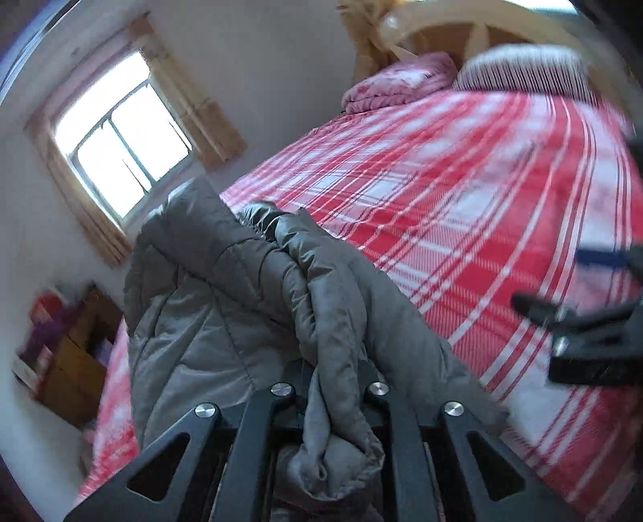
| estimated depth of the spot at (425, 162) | 35.4 cm |
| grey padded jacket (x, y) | (225, 304) |
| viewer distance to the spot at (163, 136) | 159.1 cm |
